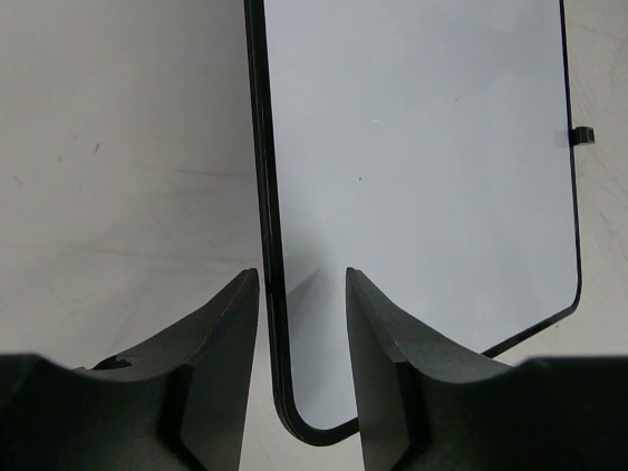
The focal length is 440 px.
the whiteboard near <421, 149> approach depth from the jaw tips ... 7.9 cm
the whiteboard near <421, 149> lateral side relative to the gripper ... right
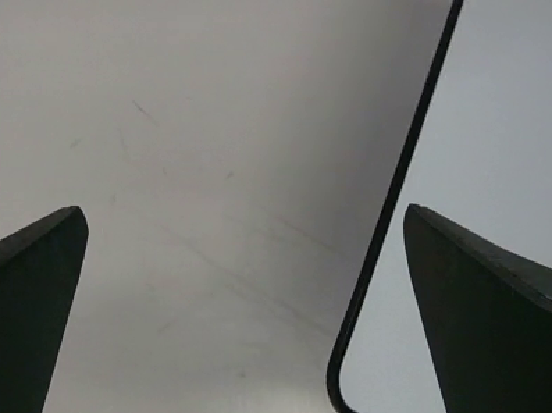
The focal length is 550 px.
the whiteboard near <534, 145> approach depth from the jaw tips ... 18.4 cm
the whiteboard near <534, 145> lateral side relative to the gripper ... right
